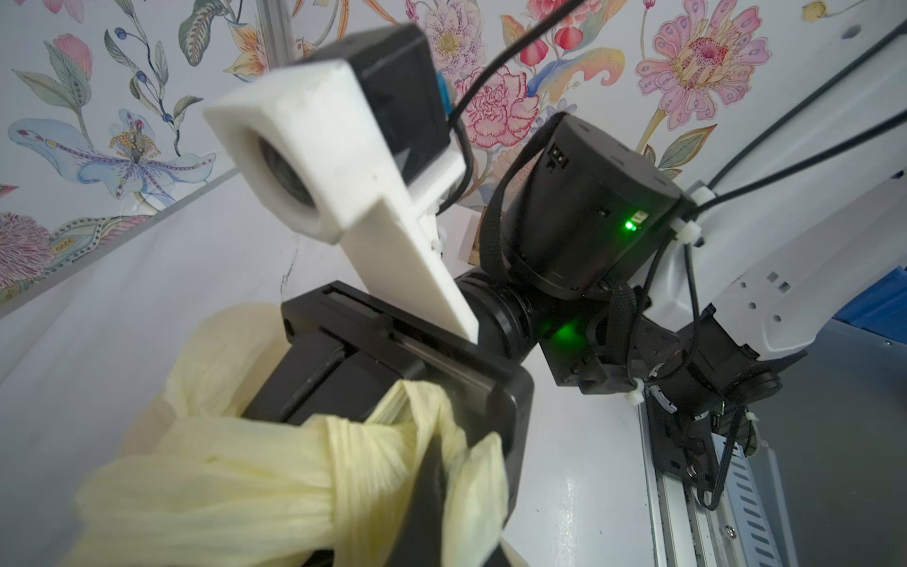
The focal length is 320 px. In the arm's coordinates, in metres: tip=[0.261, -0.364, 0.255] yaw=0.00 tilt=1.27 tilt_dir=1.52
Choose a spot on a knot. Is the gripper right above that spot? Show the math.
Knot: at (344, 467)
Going straight down, the gripper lands at: (402, 564)
Gap right in the image ≈ -0.028 m
Gap up in the image ≈ -0.007 m (measured in the arm's xy plane; from this camera angle, the point appears above the landing spot)
Image right, in the arm's axes = (cos(yaw), sin(yaw)) = (cos(0.00), sin(0.00)) = (1.000, 0.000)
Image up, in the arm's axes = (-sin(yaw), cos(yaw)) = (0.000, 1.000)
Move = gap right × image right + gap up × image up = -0.028 × (1.000, 0.000) + (-0.007) × (0.000, 1.000) = (-0.028, -0.007) m
Target = tip + move = (0.261, -0.364) + (-0.028, -0.007) = (0.233, -0.371) m
Distance to move = √((-0.028)² + (-0.007)²) = 0.029 m
Lined up (within 0.02 m)? 0.029 ≥ 0.02, so no
